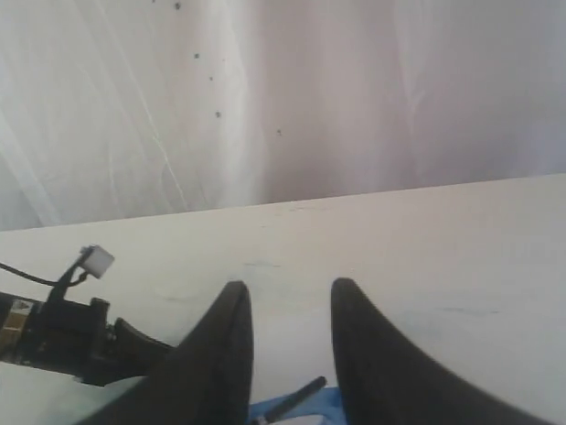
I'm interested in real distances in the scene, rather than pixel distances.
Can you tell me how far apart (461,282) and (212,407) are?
1.562 ft

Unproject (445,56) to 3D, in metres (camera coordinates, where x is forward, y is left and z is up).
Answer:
(0.661, -0.240, 0.230)

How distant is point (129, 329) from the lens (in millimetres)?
452

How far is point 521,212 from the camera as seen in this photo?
0.581 m

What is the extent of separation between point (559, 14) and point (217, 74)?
1.685ft

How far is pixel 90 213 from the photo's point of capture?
1008mm

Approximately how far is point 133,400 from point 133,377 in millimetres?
461

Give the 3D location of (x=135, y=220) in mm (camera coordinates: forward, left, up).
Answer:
(844, 275, -14)

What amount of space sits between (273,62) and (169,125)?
0.242 meters

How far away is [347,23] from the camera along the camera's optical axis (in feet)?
2.196

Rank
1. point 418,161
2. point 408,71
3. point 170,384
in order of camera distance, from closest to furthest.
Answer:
point 170,384 → point 408,71 → point 418,161

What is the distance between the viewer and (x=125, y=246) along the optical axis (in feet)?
2.496

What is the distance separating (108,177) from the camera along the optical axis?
942 millimetres

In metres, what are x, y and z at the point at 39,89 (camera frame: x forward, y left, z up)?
(0.869, 0.470, 0.238)

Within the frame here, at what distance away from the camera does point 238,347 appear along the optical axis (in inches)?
3.92

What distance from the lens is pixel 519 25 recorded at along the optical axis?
619 mm

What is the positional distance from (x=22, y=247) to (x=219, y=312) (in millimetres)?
894

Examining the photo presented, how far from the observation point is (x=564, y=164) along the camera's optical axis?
0.705 meters

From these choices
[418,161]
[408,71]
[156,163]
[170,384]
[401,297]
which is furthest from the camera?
[156,163]

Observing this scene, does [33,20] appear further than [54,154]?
No

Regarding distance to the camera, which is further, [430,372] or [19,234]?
[19,234]

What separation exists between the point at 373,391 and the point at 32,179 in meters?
1.088
